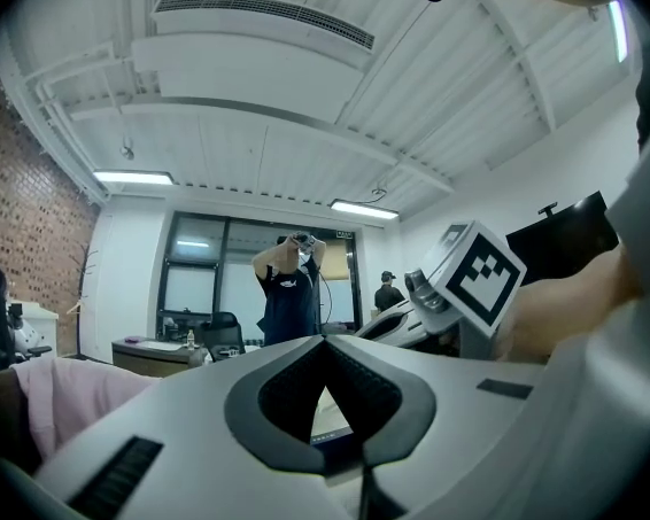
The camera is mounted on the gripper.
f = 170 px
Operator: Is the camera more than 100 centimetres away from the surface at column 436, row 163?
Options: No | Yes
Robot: Yes
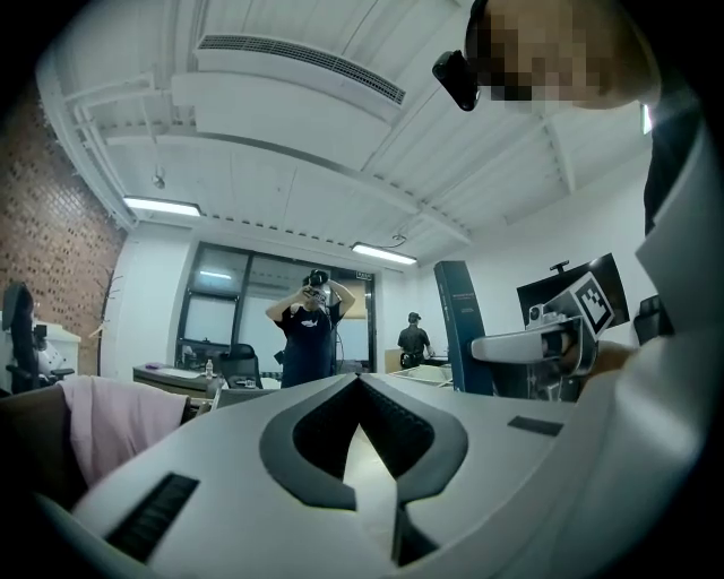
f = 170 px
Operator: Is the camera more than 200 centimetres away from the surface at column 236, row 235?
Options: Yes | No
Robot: Yes
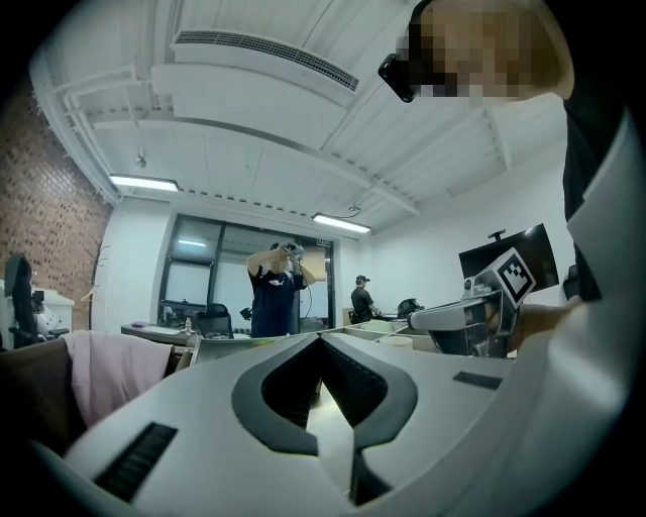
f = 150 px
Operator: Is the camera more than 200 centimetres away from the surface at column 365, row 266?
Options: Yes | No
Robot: Yes
